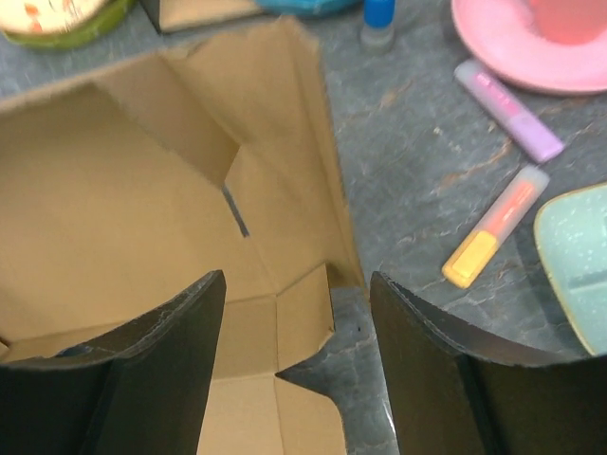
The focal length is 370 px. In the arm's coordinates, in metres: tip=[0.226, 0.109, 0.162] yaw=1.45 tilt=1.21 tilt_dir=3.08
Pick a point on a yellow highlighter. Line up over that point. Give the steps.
Yellow highlighter: at (467, 263)
Where the gripper would land: (322, 310)
Offset right in the picture ≈ 0.107 m
Offset up in the picture ≈ 0.037 m
Picture right, in the arm's axes = (cos(yaw), sin(yaw)) = (cos(1.45), sin(1.45)) = (0.121, 0.993)
Picture up, in the arm's axes = (-sin(yaw), cos(yaw)) = (-0.993, 0.121)
Move = offset right × picture right + offset up × picture up = 0.107 × (0.121, 0.993) + 0.037 × (-0.993, 0.121) = (-0.024, 0.111) m
Target = tip + move = (0.226, 0.109) + (-0.024, 0.111) = (0.202, 0.220) m
Distance to move = √((-0.024)² + 0.111²) = 0.114 m
Lined up before the move (within 0.02 m)? 0.114 ≥ 0.02, so no
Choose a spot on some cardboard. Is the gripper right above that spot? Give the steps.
Cardboard: at (163, 168)
Where the gripper would land: (322, 310)
Offset right in the picture ≈ -0.083 m
Offset up in the picture ≈ 0.075 m
Picture right, in the arm's axes = (cos(yaw), sin(yaw)) = (cos(1.45), sin(1.45)) = (0.121, 0.993)
Picture up, in the arm's axes = (-sin(yaw), cos(yaw)) = (-0.993, 0.121)
Move = offset right × picture right + offset up × picture up = -0.083 × (0.121, 0.993) + 0.075 × (-0.993, 0.121) = (-0.085, -0.073) m
Target = tip + move = (0.226, 0.109) + (-0.085, -0.073) = (0.141, 0.036) m
Distance to move = √((-0.085)² + (-0.073)²) = 0.112 m
Lined up (within 0.02 m)? 0.112 ≥ 0.02, so no
